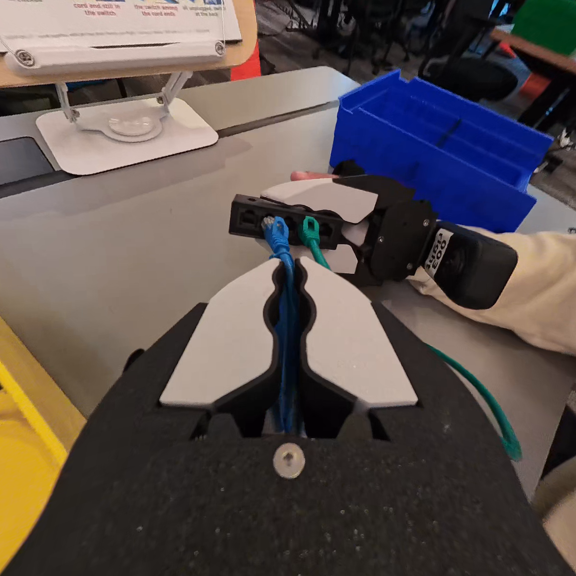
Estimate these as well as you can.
(1) Looking at this photo, what's the depth of point column 300, row 178? Give it in cm. Round it.
Solution: The camera is 21cm from point column 300, row 178.
(2) For this image, determine the depth of point column 471, row 356. Give it in cm. Round it.
Solution: It's roughly 29cm from the lens.
(3) What's the range from the camera to point column 542, row 62? Give it in cm. Round it.
Solution: It's about 108cm away.
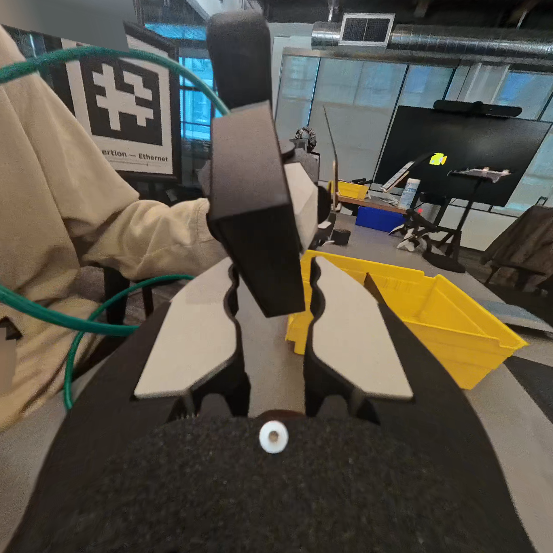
(4) Looking at this photo, what's the depth of point column 529, row 111? Give it in cm. Round it.
Solution: The camera is 370cm from point column 529, row 111.
(5) For this image, determine the depth of point column 353, row 39. Give it in cm. Round it.
Solution: It's roughly 334cm from the lens.
(6) What's the range from the camera to point column 253, row 363? Give it in cm. Round it.
Solution: It's about 32cm away.
